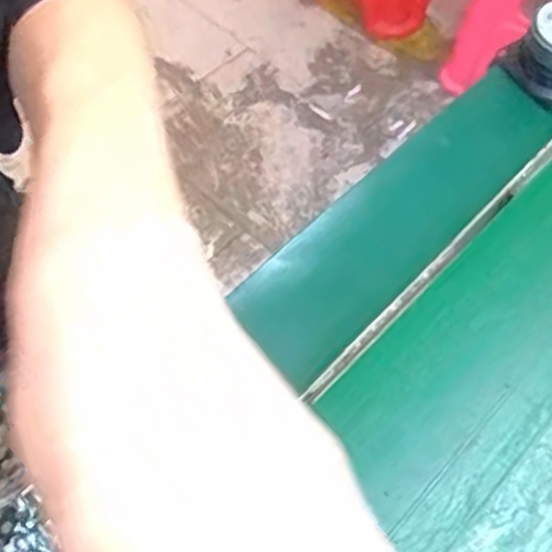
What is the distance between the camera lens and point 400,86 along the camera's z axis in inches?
52.18

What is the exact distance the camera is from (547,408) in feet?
0.957

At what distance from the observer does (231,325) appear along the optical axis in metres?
0.224

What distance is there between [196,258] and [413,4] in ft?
4.188

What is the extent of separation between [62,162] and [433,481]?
0.171 m

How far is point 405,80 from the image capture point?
1339 mm

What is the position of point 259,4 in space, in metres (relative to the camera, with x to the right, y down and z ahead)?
(-0.029, -0.526, 1.426)

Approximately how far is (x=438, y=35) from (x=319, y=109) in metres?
0.321

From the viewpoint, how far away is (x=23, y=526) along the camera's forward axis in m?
0.261

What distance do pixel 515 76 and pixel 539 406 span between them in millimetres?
172

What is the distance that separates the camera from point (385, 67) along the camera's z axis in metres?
1.357

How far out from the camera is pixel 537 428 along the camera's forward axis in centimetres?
28.8

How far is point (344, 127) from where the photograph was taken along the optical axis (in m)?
1.272

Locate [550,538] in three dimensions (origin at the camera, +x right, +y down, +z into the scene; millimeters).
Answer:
(97, 92, 270)

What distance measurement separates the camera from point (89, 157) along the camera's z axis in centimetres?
25.7

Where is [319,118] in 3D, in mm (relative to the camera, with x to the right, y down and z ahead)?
(76, -275, 1287)
